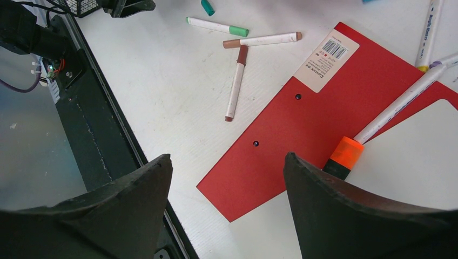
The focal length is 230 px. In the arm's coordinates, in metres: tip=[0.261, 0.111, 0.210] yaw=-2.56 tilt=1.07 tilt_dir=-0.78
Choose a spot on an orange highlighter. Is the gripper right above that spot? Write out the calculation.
Orange highlighter: at (345, 154)
Where the gripper would land: (277, 163)
Error right in the picture ~ 0.083 m
Error up in the picture ~ 0.009 m
Picture right, in the arm's axes = (cos(yaw), sin(yaw)) = (cos(-2.56), sin(-2.56)) = (-0.836, -0.549)
Picture up, in the arm's axes = (-sin(yaw), cos(yaw)) = (0.549, -0.836)
Move = error right * picture right + error up * picture up = 0.083 * (-0.836, -0.549) + 0.009 * (0.549, -0.836) = (-0.064, -0.053) m
Goal = tip + move = (0.261, 0.111) + (-0.064, -0.053) = (0.197, 0.058) m
Distance to move = sqrt((-0.064)**2 + (-0.053)**2) = 0.083 m
Lined up (within 0.02 m)? 0.083 >= 0.02, so no
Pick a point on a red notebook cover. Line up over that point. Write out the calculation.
Red notebook cover: at (291, 129)
Where the gripper would land: (277, 163)
Error right in the picture ~ 0.020 m
Error up in the picture ~ 0.045 m
Picture right, in the arm's axes = (cos(yaw), sin(yaw)) = (cos(-2.56), sin(-2.56)) = (-0.836, -0.549)
Picture up, in the arm's axes = (-sin(yaw), cos(yaw)) = (0.549, -0.836)
Move = error right * picture right + error up * picture up = 0.020 * (-0.836, -0.549) + 0.045 * (0.549, -0.836) = (0.008, -0.049) m
Goal = tip + move = (0.261, 0.111) + (0.008, -0.049) = (0.269, 0.062) m
Distance to move = sqrt(0.008**2 + (-0.049)**2) = 0.050 m
Lined up before moving (within 0.02 m)? 0.050 >= 0.02, so no
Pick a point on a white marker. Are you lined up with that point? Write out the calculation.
White marker: at (399, 102)
Where the gripper would land: (277, 163)
Error right in the picture ~ 0.144 m
Error up in the picture ~ 0.067 m
Picture right, in the arm's axes = (cos(yaw), sin(yaw)) = (cos(-2.56), sin(-2.56)) = (-0.836, -0.549)
Picture up, in the arm's axes = (-sin(yaw), cos(yaw)) = (0.549, -0.836)
Move = error right * picture right + error up * picture up = 0.144 * (-0.836, -0.549) + 0.067 * (0.549, -0.836) = (-0.084, -0.135) m
Goal = tip + move = (0.261, 0.111) + (-0.084, -0.135) = (0.177, -0.024) m
Distance to move = sqrt((-0.084)**2 + (-0.135)**2) = 0.159 m
Lined up (within 0.02 m)? 0.159 >= 0.02, so no
